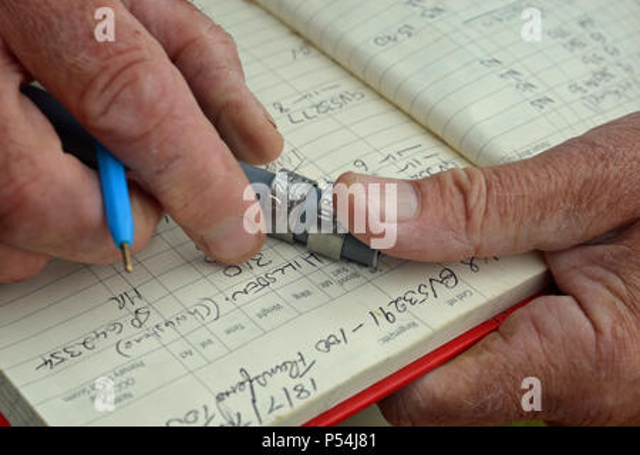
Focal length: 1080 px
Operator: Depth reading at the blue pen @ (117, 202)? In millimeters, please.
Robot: Close to 274 millimetres.
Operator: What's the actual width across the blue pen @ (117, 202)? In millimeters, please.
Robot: roughly 7 millimetres
